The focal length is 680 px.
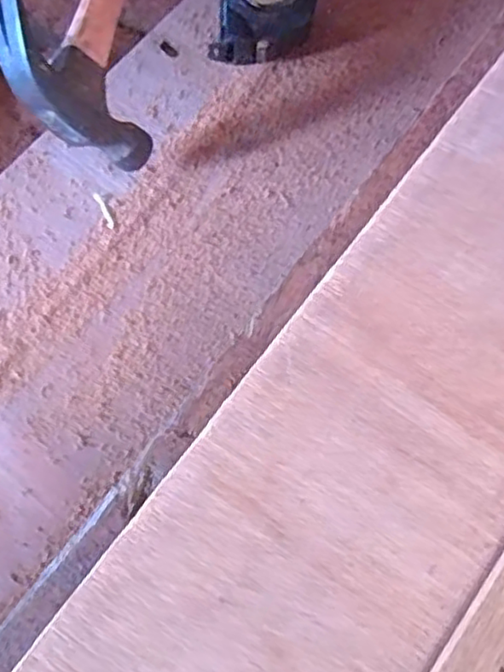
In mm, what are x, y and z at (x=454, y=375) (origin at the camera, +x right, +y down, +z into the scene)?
(68, 13, 239)

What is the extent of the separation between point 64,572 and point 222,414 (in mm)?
74

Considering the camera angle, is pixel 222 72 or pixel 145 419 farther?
pixel 222 72

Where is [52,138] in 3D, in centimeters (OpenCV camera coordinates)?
(-12.0, -11.8, 39.7)

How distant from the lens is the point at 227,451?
22.6 cm

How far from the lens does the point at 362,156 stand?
405 mm

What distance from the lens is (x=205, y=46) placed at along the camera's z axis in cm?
43.2

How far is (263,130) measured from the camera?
1.339 ft

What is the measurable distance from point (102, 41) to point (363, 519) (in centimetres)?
26.5

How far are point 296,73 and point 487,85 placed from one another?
0.546 ft

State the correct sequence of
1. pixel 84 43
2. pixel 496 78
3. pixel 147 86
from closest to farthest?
pixel 496 78, pixel 84 43, pixel 147 86

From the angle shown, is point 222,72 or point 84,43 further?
point 222,72

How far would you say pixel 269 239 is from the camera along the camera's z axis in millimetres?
381

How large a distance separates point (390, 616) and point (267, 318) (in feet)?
0.354

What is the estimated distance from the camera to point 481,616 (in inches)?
8.16

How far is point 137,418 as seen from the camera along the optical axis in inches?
13.27

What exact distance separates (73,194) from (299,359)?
0.206 metres

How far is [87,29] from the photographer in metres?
0.333

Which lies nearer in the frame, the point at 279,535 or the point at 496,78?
the point at 279,535

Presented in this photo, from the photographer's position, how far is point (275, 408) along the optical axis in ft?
0.761

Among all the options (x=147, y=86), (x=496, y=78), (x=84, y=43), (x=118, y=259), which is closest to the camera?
(x=496, y=78)

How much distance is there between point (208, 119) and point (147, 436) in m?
0.196

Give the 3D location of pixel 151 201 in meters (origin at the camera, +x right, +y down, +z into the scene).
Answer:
(-0.058, -0.076, 0.383)
